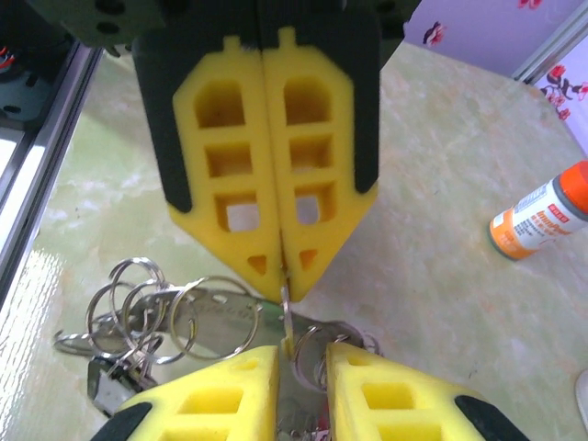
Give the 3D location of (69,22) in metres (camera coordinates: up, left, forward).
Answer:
(0.046, 0.052, 0.081)

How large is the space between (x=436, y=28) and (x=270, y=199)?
71.5cm

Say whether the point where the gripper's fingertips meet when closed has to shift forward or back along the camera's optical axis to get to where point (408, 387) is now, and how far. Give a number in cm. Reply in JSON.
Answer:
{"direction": "back", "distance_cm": 2.3}

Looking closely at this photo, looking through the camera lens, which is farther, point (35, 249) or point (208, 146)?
point (35, 249)

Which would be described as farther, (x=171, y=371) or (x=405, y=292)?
(x=405, y=292)

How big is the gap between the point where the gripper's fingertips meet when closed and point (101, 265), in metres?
0.20

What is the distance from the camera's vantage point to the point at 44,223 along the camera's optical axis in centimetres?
23.8

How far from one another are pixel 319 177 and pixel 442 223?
328mm

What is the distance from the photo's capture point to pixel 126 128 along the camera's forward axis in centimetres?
30.1

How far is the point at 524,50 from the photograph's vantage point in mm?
695

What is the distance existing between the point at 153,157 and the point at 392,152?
25.7 centimetres

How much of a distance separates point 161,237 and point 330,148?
0.21 m

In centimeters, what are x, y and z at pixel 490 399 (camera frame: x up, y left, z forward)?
(-14.4, -15.7, 28.7)

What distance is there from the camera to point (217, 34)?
0.07 metres

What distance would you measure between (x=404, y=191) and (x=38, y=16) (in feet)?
1.17

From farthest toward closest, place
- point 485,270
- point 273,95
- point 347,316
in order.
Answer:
point 485,270
point 347,316
point 273,95

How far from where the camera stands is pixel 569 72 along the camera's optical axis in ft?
2.17

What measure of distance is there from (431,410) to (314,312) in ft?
0.71

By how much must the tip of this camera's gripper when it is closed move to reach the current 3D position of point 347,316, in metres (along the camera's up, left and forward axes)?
(-0.038, -0.038, 0.188)

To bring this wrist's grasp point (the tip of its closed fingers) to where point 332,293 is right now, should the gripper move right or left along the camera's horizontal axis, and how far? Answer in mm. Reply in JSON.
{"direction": "right", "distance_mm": 27}

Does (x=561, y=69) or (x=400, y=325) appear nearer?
(x=400, y=325)

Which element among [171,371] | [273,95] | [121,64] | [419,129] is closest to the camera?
[273,95]

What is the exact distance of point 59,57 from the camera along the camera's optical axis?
305 mm

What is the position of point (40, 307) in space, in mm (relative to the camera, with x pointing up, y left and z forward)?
(-52, 154, 213)

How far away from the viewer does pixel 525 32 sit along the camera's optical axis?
2.177 ft

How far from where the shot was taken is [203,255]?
0.871 ft

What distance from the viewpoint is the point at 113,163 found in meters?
0.28
